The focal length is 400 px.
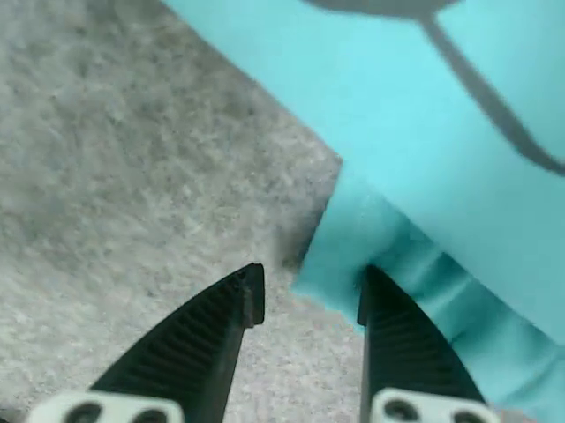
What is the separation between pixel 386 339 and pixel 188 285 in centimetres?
7.6

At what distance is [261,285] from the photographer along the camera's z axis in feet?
0.39

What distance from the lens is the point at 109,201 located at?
4.82 inches

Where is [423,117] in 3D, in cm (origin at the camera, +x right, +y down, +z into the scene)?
(3.3, -2.3, 9.8)

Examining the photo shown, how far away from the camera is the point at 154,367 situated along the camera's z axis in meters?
0.09

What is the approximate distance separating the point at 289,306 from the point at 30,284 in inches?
3.83

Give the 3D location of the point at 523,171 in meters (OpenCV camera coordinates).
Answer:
(0.060, -0.011, 0.104)

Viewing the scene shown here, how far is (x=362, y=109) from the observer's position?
0.10 m

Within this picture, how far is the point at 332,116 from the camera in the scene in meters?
0.10

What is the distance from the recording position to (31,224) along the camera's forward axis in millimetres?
131

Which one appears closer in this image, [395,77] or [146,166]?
[395,77]

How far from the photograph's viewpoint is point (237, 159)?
11.0 centimetres

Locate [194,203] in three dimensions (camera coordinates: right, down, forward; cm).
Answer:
(-2.9, -0.3, 12.0)

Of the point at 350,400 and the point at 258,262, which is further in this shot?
the point at 350,400

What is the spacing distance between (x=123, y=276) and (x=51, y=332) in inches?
2.14

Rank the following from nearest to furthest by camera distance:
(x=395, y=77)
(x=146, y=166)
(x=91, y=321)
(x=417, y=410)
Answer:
(x=417, y=410) → (x=395, y=77) → (x=146, y=166) → (x=91, y=321)

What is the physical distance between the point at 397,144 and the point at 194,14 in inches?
2.26

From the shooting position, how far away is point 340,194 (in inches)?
4.45

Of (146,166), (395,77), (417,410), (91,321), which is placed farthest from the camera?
(91,321)

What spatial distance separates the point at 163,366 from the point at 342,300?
0.07 m

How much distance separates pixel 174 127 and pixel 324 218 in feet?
0.16

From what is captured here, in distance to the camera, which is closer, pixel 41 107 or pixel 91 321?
pixel 41 107

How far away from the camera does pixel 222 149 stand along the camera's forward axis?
10.8 centimetres
